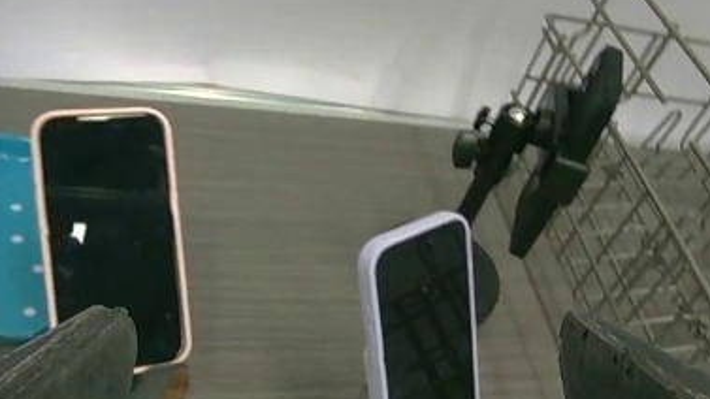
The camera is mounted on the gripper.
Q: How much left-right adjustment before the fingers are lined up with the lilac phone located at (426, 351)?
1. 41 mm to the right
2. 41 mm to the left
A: 1
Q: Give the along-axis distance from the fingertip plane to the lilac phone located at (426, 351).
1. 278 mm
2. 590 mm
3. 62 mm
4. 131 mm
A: 4
